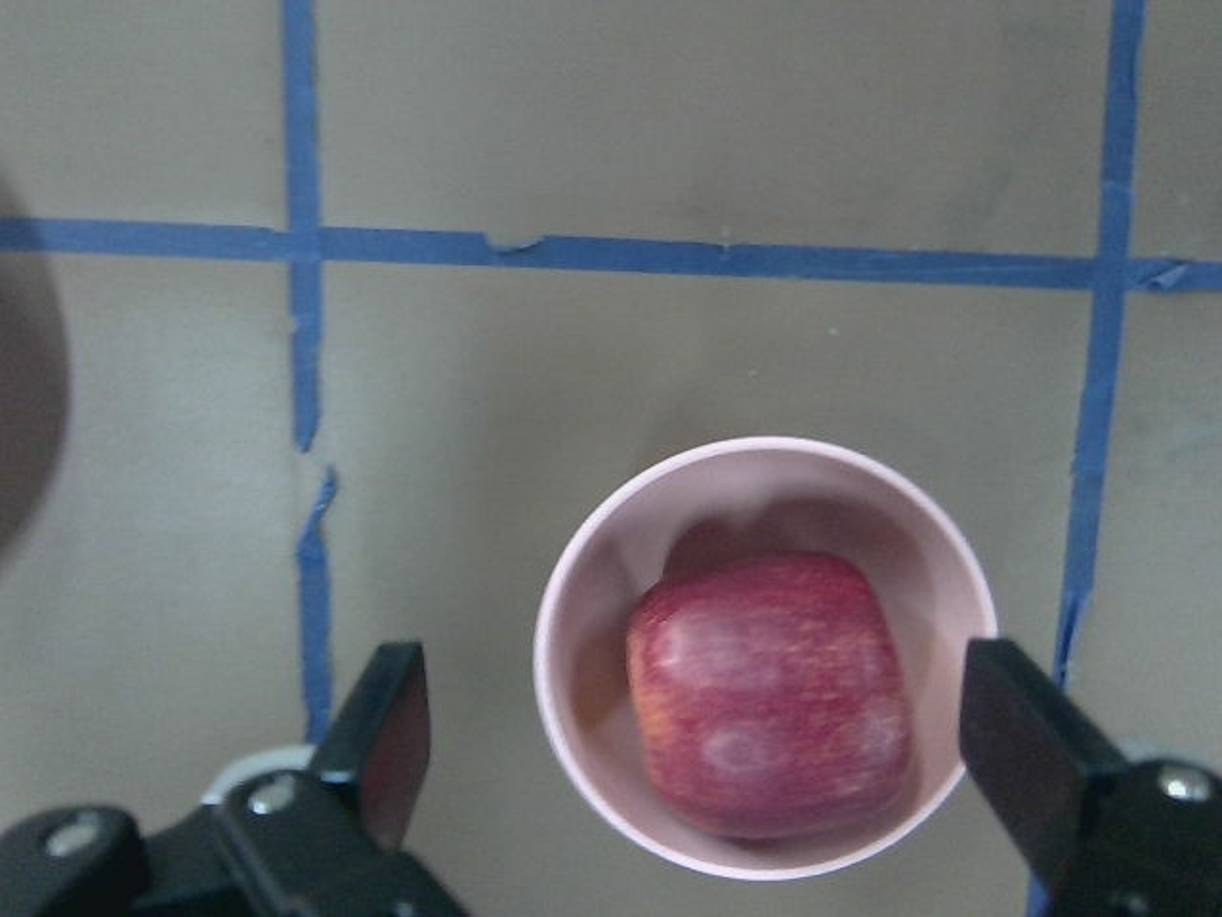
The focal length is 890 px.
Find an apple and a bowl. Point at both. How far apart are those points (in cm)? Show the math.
Apple: at (770, 702), depth: about 21.1 cm
Bowl: at (757, 495), depth: about 26.1 cm
Offset across the image: about 4.7 cm
Depth offset = 26.1 - 21.1 = 5.0 cm
Total distance = sqrt(offset across the image^2 + depth offset^2) = sqrt(4.7^2 + 5.0^2) = 6.9 cm
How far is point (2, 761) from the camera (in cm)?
28.5
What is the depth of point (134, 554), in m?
0.276
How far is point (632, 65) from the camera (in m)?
0.258
